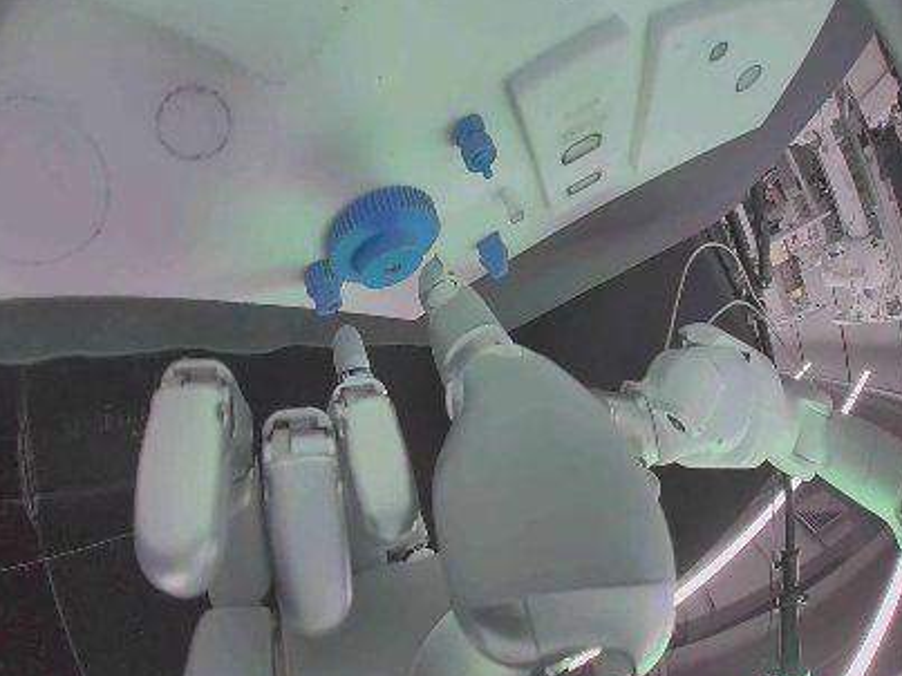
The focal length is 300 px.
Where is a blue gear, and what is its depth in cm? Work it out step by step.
Location: (381, 236)
Opposite edges: (333, 263), (435, 212)
Size in pixels = √((435 - 333)² + (263 - 212)²) = 114 px
True size ≈ 5.8 cm
Depth = focal length · true size / size in pixels = 300 · 5.8 / 114 = 15.3 cm
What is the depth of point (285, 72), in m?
0.06
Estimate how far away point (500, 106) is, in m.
0.11
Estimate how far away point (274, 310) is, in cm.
19.8
